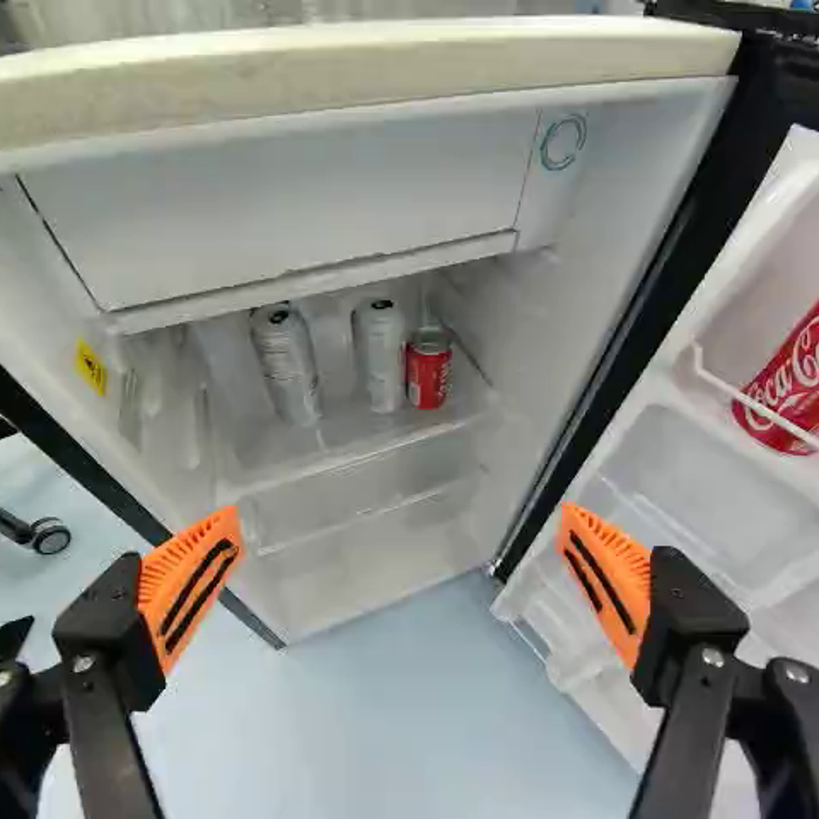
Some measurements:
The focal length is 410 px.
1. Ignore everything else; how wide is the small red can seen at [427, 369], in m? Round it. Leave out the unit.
0.06
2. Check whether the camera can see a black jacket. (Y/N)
N
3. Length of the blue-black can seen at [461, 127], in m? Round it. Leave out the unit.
no blue-black can in view
